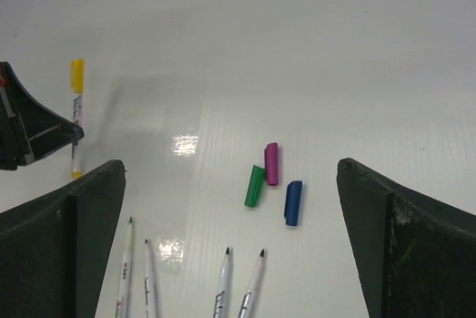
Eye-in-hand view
[request] How deep is the magenta cap at x=272, y=150 relative to the fingertips, in the gripper's pointing direction? Roughly is fine.
[reply] Approximately 5 inches
[request] What distance is the yellow cap at x=77, y=65 from the camera at? Roughly is fine.
[reply] Approximately 17 inches
[request] what sideways move puts the gripper in line with the green cap at x=258, y=174? Roughly is fine.
[reply] Right: 1 inch
[request] Quick one: lateral offset from the jaws to the yellow cap at x=77, y=65? Roughly is fine.
[reply] Left: 7 inches
[request] Along the approach axis only, how far from the fingertips to the green cap at x=258, y=174? Roughly is fine.
[reply] Approximately 4 inches
